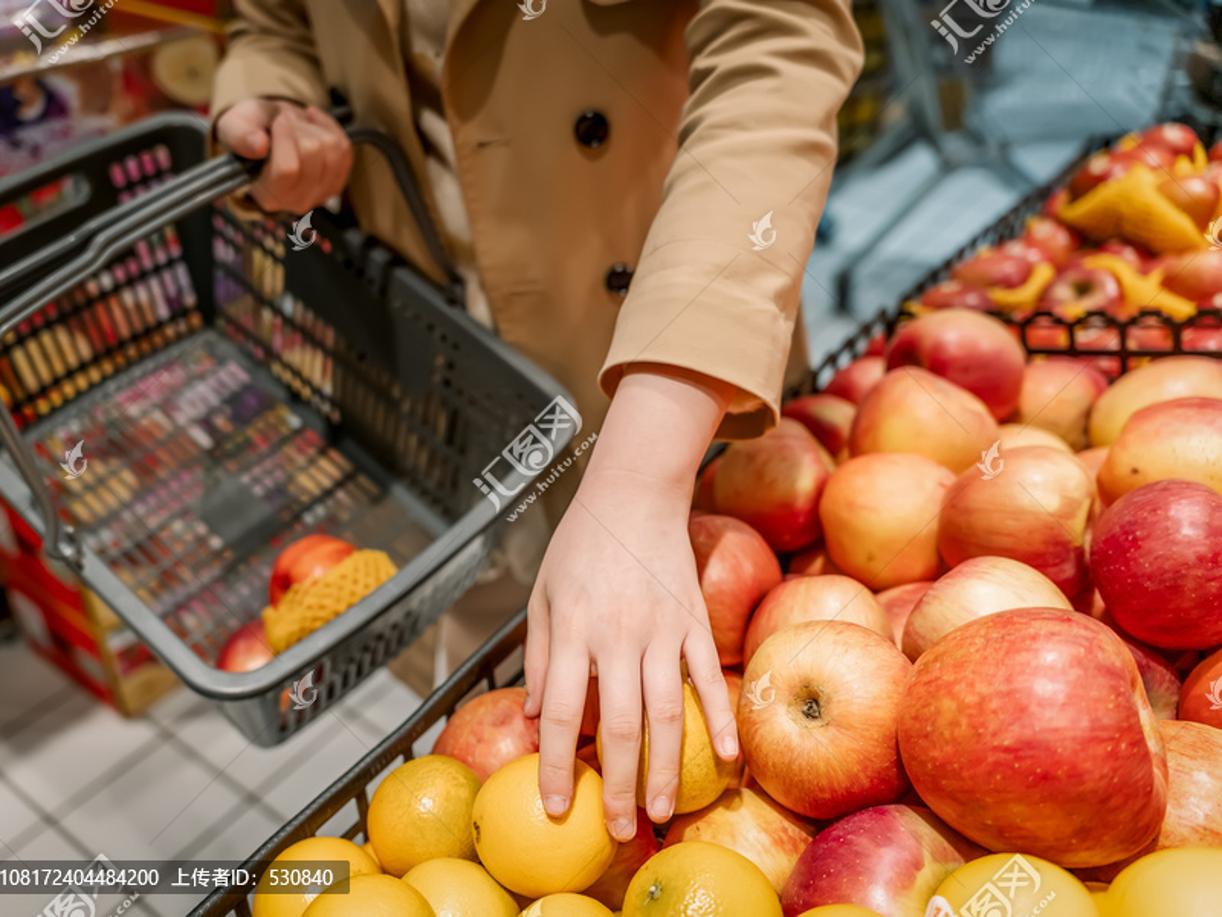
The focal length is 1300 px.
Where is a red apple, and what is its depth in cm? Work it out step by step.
Pixel: (1036, 737)
Opposite edges: (926, 651), (1155, 832)
Apparent span = √((1155 - 926)² + (832 - 651)²) = 292 px
Real span ≈ 8.5 cm
Depth = focal length · real span / apparent span = 1300 · 8.5 / 292 = 37.8 cm
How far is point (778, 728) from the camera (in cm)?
42.3
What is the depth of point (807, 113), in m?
0.466
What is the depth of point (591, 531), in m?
0.415
